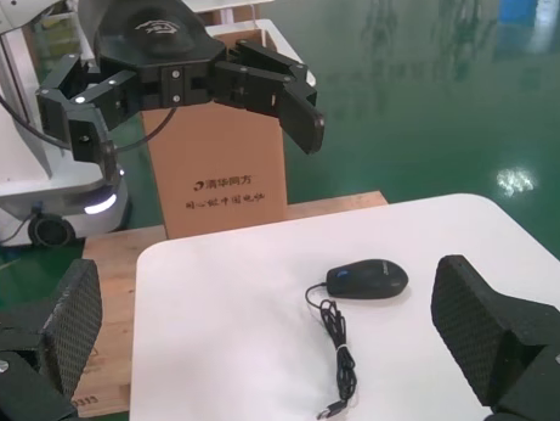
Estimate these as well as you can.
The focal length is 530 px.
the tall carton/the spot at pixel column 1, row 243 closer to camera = the tall carton
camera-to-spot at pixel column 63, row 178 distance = 6.8 feet
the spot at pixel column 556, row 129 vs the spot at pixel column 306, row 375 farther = the spot at pixel column 556, row 129
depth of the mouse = 2.3 feet
